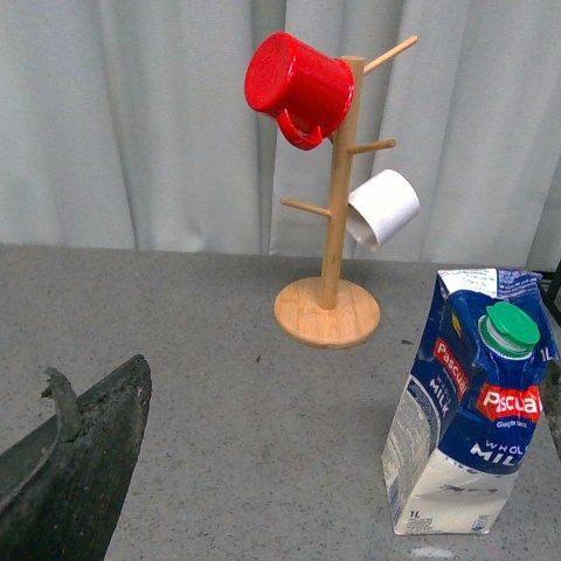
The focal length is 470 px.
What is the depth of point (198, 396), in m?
0.459
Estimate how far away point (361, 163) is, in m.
0.617
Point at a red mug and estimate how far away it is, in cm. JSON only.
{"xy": [300, 87], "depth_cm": 37.3}
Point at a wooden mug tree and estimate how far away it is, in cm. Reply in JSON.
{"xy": [324, 310], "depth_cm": 56.9}
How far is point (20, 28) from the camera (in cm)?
52.5
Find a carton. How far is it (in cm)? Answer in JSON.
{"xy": [469, 409], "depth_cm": 26.5}
